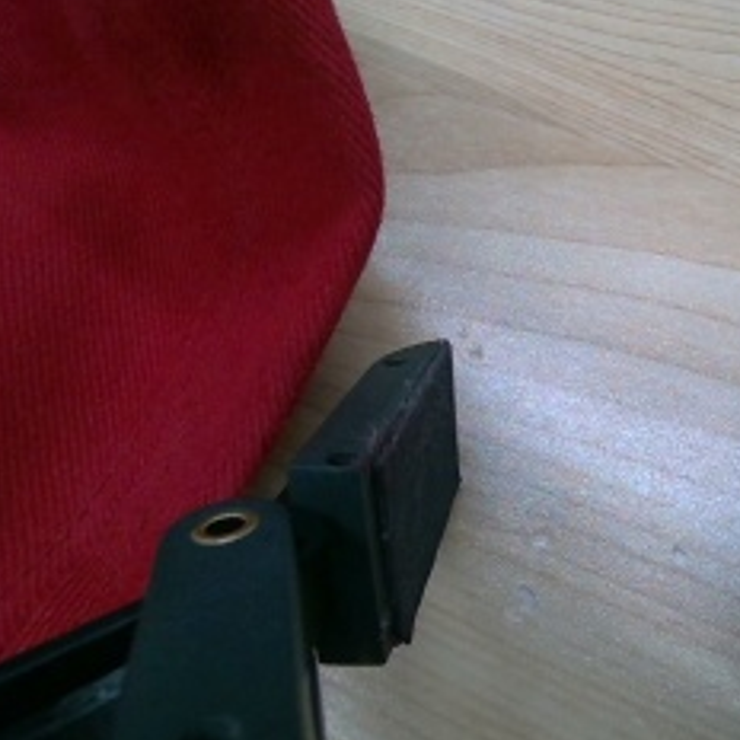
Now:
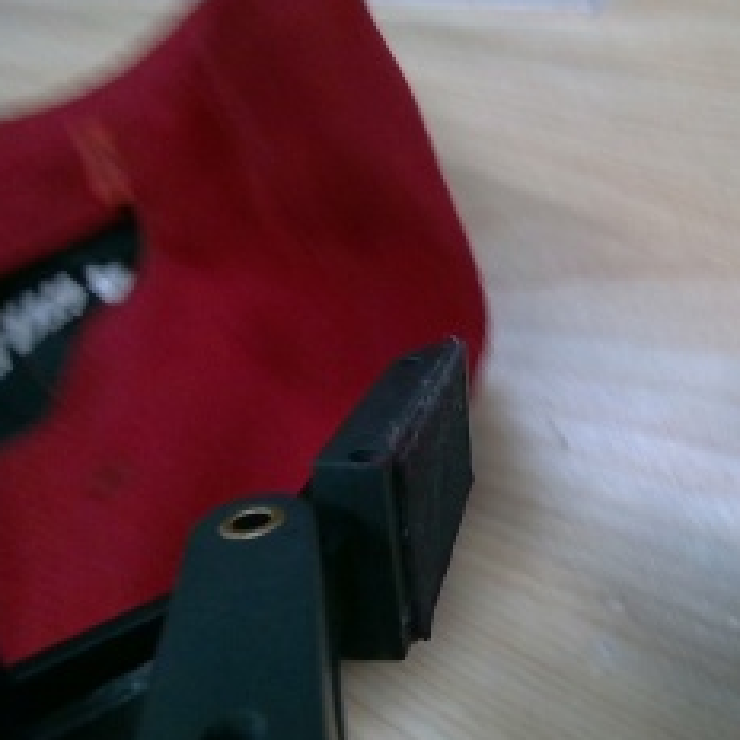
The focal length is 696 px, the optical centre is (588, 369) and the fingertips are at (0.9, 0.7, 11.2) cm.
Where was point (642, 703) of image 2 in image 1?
[568, 655]
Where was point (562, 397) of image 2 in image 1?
[477, 298]
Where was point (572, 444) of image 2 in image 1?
[488, 353]
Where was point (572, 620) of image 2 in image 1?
[483, 558]
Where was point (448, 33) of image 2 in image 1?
out of view
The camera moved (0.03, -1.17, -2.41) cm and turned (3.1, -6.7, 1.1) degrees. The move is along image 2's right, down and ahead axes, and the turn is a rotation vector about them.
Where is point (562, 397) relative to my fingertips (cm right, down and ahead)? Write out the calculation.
Same point in image 1: (477, 298)
Lens distortion: small
Without the rotation = (477, 298) rotated by (-3.1, 6.7, -1.1) degrees = (559, 338)
Shift in y = 338 − 397 = -59 px
Pixels from centre = 338 − 369 = -31 px
Depth = (focal length × move down − pixels from centre × move ahead) / shift = (696 × (-1.17) − (-31) × (-2.41)) / (-59) = (-814.32 − 74.71) / (-59) = -889.03 / (-59) = 15.1 cm
Right of the camera = (x − centre x) × depth / focal length = (562 − 588) × 15.1 / 696 = -0.6 cm
Down from the camera = (y − centre y) × depth / focal length = (397 − 369) × 15.1 / 696 = 0.6 cm
From the fingertips = (right, down, depth) − fingertips = (-0.6, 0.6, 15.1) − (0.9, 0.7, 11.2) = (-1.5, -0.1, 3.9) cm
Would closing now pinch that exact spot? no
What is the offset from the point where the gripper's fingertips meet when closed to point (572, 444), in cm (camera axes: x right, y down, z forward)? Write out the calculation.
Same point in image 1: (488, 353)
Lens distortion: small
Without the rotation = (488, 353) rotated by (-3.1, 6.7, -1.1) degrees = (570, 392)
Shift in y = 392 − 444 = -52 px
Pixels from centre = 392 − 369 = 23 px
Depth = (focal length × move down − pixels from centre × move ahead) / shift = (696 × (-1.17) − 23 × (-2.41)) / (-52) = (-814.32 − (-55.43)) / (-52) = -758.89 / (-52) = 14.6 cm
Right of the camera = (x − centre x) × depth / focal length = (572 − 588) × 14.6 / 696 = -0.3 cm
Down from the camera = (y − centre y) × depth / focal length = (444 − 369) × 14.6 / 696 = 1.6 cm
From the fingertips = (right, down, depth) − fingertips = (-0.3, 1.6, 14.6) − (0.9, 0.7, 11.2) = (-1.2, 0.9, 3.4) cm
Would closing now pinch that exact spot? no
